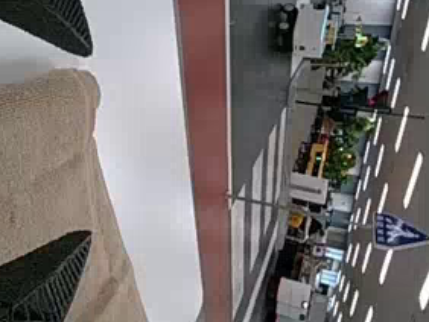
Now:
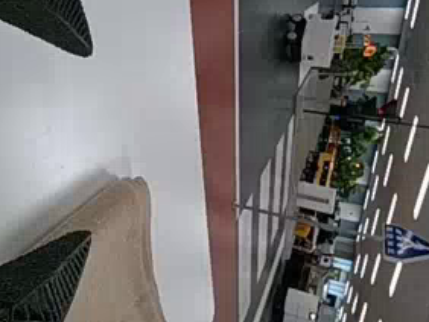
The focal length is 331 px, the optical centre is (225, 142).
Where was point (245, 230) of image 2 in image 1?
[238, 220]
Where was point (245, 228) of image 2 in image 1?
[238, 219]
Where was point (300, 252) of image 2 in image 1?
[293, 242]
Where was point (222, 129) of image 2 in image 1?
[214, 120]
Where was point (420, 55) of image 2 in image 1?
[411, 46]
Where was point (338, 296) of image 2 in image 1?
[330, 285]
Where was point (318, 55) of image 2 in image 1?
[310, 46]
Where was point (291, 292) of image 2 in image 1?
[283, 282]
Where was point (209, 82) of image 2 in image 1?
[200, 72]
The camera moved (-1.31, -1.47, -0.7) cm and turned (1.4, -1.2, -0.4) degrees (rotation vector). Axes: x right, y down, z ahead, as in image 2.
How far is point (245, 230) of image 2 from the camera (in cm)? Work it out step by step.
In image 1: (238, 220)
Lens distortion: small
With the camera's turn undone = (238, 220) rotated by (-1.4, 1.2, 0.4) degrees = (244, 229)
Parallax in x = 244 − 245 = -1 px, too small to triangulate
Depth by eye ≈ 434.5 cm
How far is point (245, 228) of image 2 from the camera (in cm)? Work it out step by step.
In image 1: (238, 219)
Lens distortion: small
With the camera's turn undone = (238, 219) rotated by (-1.4, 1.2, 0.4) degrees = (244, 228)
Parallax in x = 244 − 245 = -1 px, too small to triangulate
Depth by eye ≈ 432.9 cm
